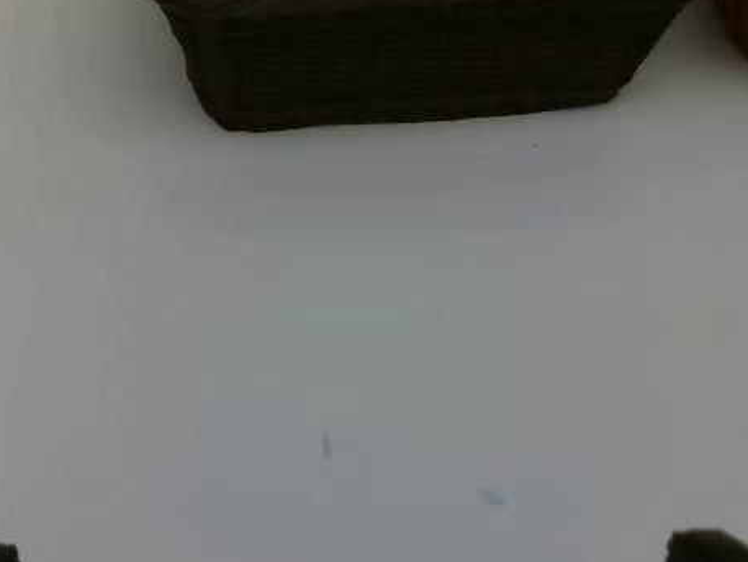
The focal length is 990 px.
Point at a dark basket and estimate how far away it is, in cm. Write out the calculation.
Position in the image: (419, 41)
Endpoints: (171, 30), (665, 30)
Size in the image = 665 - 171 = 494 px
Physical size ~ 24.8 cm
Depth = focal length * physical size / size in the image = 990 * 24.8 / 494 = 49.7 cm
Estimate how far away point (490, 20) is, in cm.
48.2
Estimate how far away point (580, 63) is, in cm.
52.2
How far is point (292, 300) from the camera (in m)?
0.471
